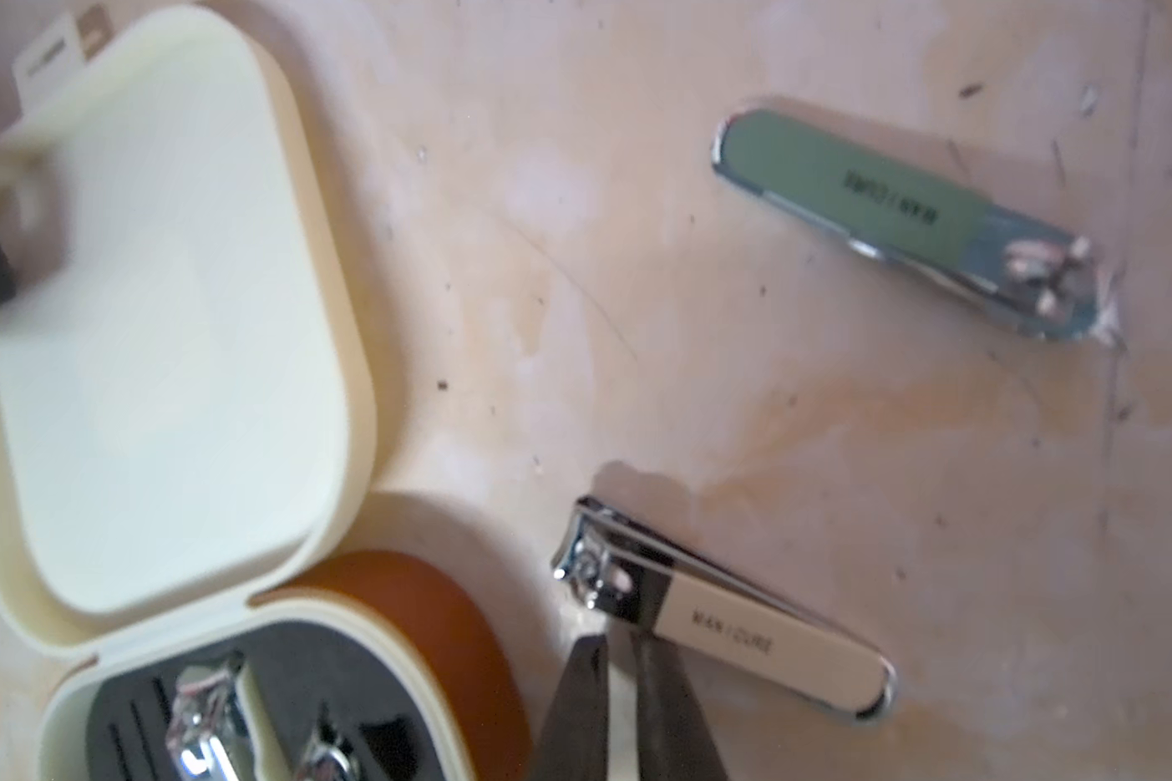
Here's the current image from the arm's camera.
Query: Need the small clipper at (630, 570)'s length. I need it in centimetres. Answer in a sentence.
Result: I make the small clipper at (630, 570) about 6.0 cm.
